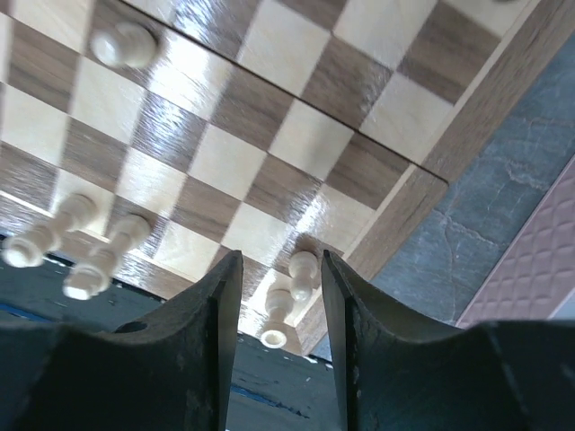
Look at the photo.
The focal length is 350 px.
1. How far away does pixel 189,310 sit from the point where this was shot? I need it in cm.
8.6 centimeters
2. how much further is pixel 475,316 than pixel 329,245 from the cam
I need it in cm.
3.3 centimeters
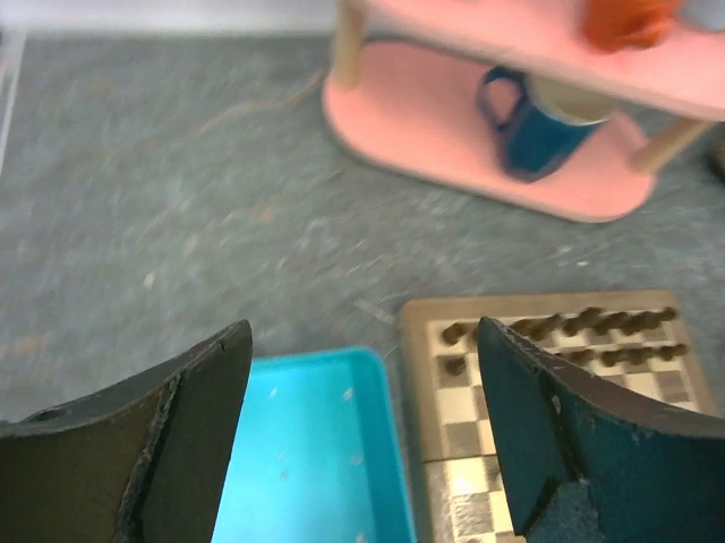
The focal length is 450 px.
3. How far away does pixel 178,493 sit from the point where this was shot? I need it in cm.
9.2 centimeters
